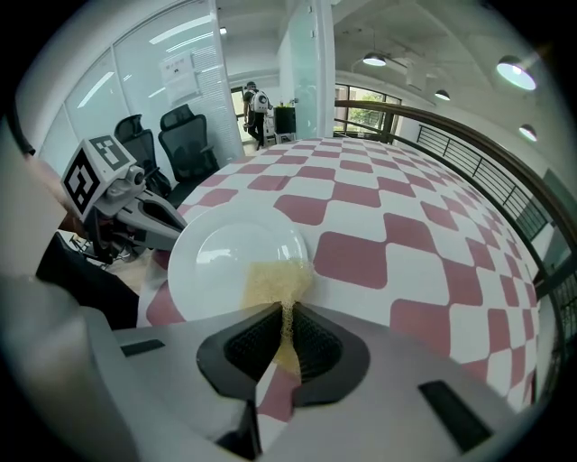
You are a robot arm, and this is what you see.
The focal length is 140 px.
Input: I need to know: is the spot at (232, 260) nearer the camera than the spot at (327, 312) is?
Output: No
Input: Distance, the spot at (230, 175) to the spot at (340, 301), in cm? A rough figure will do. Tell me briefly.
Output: About 37 cm apart.
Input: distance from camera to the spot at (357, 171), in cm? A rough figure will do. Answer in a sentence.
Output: I'd say 29 cm.
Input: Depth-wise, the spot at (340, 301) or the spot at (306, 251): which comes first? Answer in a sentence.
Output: I'd say the spot at (340, 301).
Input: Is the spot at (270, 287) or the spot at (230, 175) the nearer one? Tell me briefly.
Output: Looks like the spot at (270, 287).
